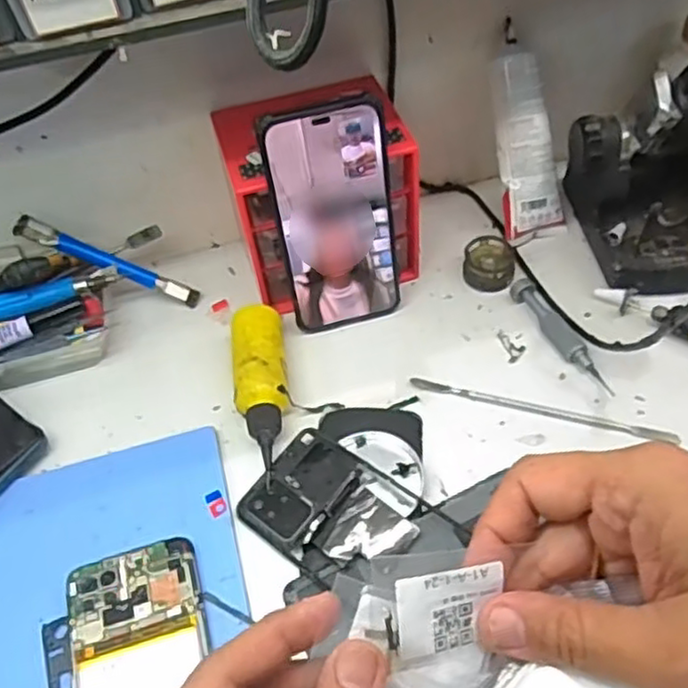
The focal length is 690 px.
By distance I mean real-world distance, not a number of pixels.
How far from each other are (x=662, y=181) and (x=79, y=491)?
480 millimetres

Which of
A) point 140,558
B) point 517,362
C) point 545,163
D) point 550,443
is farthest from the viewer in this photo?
point 545,163

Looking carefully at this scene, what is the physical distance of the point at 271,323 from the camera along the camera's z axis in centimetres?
47.7

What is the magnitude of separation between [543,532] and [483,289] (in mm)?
296

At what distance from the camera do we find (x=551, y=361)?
1.553 ft

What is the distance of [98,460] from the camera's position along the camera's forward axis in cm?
45.2

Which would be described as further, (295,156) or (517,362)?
(517,362)

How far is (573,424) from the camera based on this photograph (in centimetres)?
44.2

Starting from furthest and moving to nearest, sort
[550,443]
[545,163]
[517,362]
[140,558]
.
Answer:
1. [545,163]
2. [517,362]
3. [550,443]
4. [140,558]

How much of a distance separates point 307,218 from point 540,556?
10.81 inches

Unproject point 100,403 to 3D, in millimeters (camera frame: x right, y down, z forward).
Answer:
(-169, 41, 480)

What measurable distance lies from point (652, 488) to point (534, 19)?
42.6 cm

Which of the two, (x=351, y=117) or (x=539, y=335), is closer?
(x=351, y=117)

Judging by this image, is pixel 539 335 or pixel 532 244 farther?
pixel 532 244

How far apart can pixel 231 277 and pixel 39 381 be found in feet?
0.531

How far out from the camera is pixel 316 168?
16.99 inches

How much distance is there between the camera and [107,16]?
32.4 cm

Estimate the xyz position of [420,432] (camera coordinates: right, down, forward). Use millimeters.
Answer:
(50, 57, 448)

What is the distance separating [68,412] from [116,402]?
1.26 inches

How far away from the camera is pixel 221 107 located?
1.646 ft

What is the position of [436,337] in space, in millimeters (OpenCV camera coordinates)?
(67, -5, 499)

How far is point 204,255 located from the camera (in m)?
0.576

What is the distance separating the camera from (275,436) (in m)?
0.434
